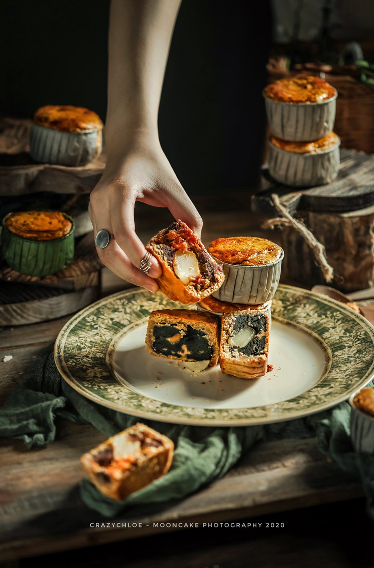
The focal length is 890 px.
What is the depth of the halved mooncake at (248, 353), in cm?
68.6
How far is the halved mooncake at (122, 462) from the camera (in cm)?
58.3
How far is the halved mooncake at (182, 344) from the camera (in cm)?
70.1
